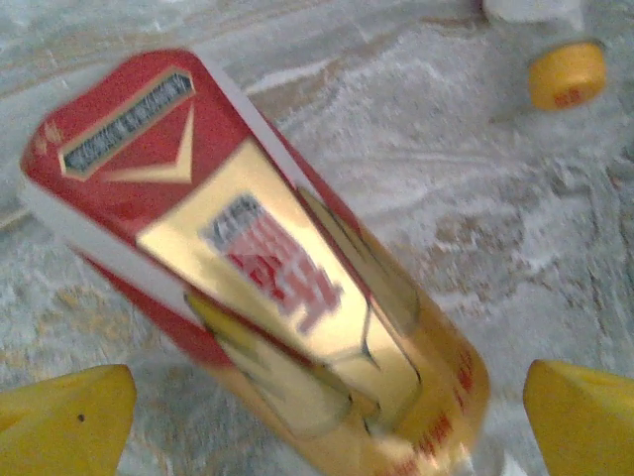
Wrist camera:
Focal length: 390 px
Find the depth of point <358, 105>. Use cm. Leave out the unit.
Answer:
18.6
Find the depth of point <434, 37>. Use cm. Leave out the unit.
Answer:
20.2
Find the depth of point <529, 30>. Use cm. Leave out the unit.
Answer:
18.2
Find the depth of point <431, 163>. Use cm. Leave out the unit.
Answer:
18.9
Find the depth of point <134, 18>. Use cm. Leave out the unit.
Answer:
16.9
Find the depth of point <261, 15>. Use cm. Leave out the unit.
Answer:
18.2
